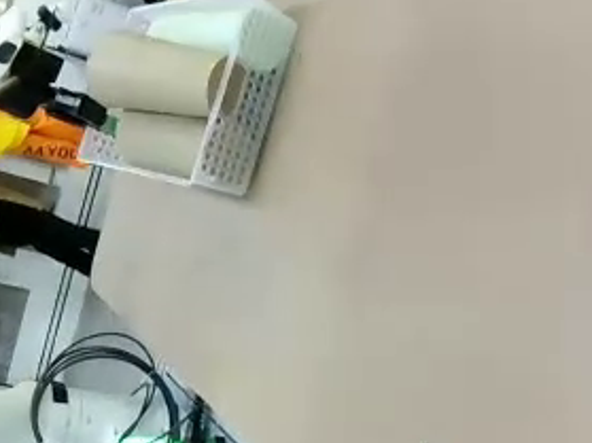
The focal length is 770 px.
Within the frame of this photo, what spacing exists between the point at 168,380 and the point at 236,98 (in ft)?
2.00

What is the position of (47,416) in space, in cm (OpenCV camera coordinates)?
(-35.4, 28.2, 104.6)

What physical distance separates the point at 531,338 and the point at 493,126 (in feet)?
0.48

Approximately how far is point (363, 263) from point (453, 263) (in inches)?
3.98

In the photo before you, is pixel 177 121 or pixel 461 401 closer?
pixel 461 401

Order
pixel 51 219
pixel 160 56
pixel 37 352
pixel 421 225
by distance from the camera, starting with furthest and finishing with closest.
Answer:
pixel 37 352 > pixel 51 219 > pixel 160 56 > pixel 421 225

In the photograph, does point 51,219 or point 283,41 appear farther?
point 51,219

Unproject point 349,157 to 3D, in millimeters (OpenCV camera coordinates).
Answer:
(44, -52, 637)

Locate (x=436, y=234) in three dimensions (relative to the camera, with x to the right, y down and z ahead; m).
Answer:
(0.095, 0.008, 0.516)

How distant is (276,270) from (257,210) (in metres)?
0.09

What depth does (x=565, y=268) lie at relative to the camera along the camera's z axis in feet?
1.35

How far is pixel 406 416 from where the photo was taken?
0.49 m

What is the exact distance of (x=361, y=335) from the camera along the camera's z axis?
559mm

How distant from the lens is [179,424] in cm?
109.8

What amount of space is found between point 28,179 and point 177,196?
3471 mm

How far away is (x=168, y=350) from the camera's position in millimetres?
877

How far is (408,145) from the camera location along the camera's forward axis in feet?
1.87

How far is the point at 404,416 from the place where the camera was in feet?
1.62

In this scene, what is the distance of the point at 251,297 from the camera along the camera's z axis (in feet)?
2.40

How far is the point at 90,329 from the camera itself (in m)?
4.10

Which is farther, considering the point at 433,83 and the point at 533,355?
the point at 433,83

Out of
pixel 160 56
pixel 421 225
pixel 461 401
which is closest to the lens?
pixel 461 401

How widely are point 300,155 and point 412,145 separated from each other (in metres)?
0.17
